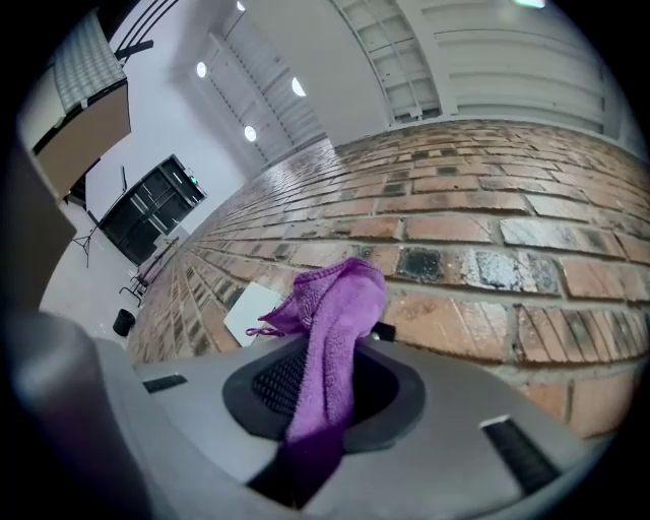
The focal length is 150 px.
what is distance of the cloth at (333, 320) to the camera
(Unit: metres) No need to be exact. 0.10 metres
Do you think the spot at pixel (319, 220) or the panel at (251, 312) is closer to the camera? The panel at (251, 312)
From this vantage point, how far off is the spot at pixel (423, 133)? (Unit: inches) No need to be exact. 18 inches
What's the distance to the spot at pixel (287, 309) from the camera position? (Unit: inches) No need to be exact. 5 inches
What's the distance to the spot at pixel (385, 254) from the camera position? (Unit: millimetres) 182 millimetres
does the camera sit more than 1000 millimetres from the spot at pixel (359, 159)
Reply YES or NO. NO
